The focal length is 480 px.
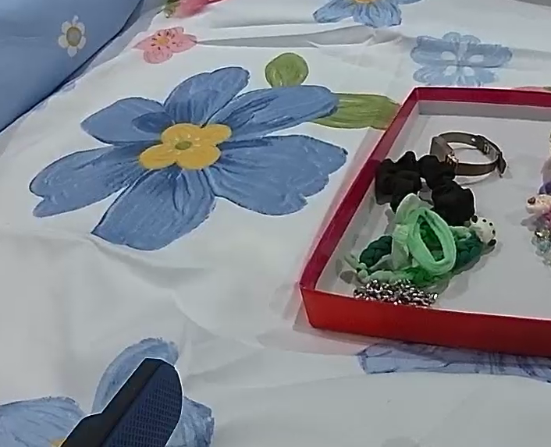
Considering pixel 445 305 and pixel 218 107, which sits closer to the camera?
pixel 445 305

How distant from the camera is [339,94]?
459 millimetres

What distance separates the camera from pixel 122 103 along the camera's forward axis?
1.636 ft

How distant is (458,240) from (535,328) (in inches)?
3.45

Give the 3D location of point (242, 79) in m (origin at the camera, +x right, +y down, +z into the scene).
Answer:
(-0.039, -0.153, 0.501)

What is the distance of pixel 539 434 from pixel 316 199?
0.746 feet

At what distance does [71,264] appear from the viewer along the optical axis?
11.77 inches

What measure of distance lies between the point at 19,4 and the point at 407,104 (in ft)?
1.589

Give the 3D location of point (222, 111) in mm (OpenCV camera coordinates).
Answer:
(-53, -107, 456)

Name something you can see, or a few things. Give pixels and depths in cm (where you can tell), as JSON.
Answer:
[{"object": "shallow red cardboard tray", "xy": [505, 333], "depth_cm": 19.7}, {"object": "black fabric scrunchie", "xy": [434, 178], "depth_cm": 31.9}, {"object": "metal band bracelet", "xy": [471, 154]}]

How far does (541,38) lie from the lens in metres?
0.482

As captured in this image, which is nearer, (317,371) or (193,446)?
(193,446)

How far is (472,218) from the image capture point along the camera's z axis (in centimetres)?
27.5

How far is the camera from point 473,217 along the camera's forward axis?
27.4 cm

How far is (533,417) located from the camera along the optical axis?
14.4 cm

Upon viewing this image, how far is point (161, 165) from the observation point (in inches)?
15.78

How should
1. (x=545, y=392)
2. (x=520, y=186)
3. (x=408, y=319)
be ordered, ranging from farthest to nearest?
(x=520, y=186), (x=408, y=319), (x=545, y=392)

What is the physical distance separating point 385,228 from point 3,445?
0.256m
